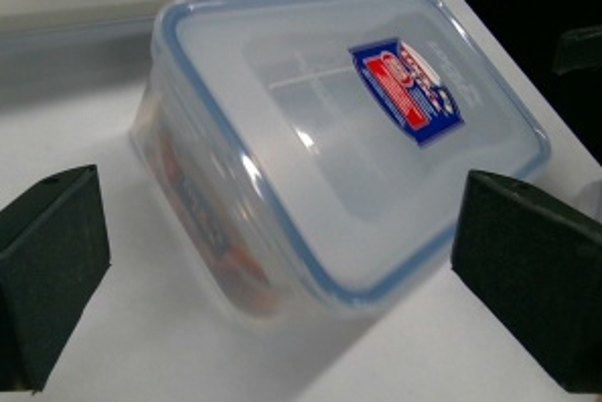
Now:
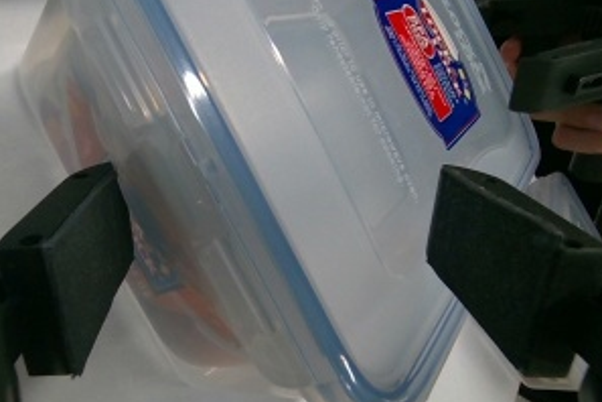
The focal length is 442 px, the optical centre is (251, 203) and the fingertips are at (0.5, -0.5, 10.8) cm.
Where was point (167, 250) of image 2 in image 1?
[219, 224]
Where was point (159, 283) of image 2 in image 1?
[218, 249]
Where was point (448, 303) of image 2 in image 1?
[426, 244]
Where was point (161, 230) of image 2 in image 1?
[213, 212]
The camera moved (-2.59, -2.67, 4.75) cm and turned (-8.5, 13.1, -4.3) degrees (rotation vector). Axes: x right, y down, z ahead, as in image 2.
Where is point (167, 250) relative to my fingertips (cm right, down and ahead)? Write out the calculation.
In image 1: (219, 224)
Lens distortion: small
With the camera's turn undone = (219, 224) rotated by (8.5, -13.1, 4.3) degrees = (114, 151)
Shift in y = 151 - 250 = -99 px
Pixels from centre = 151 - 203 = -52 px
Depth = (focal length · move down - pixels from centre · move ahead) / shift = (442 · (-2.67) - (-52) · 4.75) / (-99) = (-1180.14 - (-247)) / (-99) = -933.14 / (-99) = 9.4 cm
Right of the camera = (x - centre x) · depth / focal length = (167 - 251) · 9.4 / 442 = -1.8 cm
Down from the camera = (y - centre y) · depth / focal length = (250 - 203) · 9.4 / 442 = 1.0 cm
Offset = (right, down, depth) - fingertips = (-1.8, 1.0, 9.4) - (0.5, -0.5, 10.8) = (-2.3, 1.5, -1.4) cm
Between the fingers? maybe
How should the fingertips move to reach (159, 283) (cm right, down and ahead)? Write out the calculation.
In image 1: (218, 249)
Lens distortion: small
With the camera's turn undone = (218, 249) rotated by (8.5, -13.1, 4.3) degrees = (112, 177)
Shift in y = 177 - 283 = -106 px
Pixels from centre = 177 - 203 = -26 px
Depth = (focal length · move down - pixels from centre · move ahead) / shift = (442 · (-2.67) - (-26) · 4.75) / (-106) = (-1180.14 - (-123.5)) / (-106) = -1056.64 / (-106) = 10.0 cm
Right of the camera = (x - centre x) · depth / focal length = (159 - 251) · 10.0 / 442 = -2.1 cm
Down from the camera = (y - centre y) · depth / focal length = (283 - 203) · 10.0 / 442 = 1.8 cm
Offset = (right, down, depth) - fingertips = (-2.1, 1.8, 10.0) - (0.5, -0.5, 10.8) = (-2.6, 2.3, -0.8) cm
Between the fingers? no
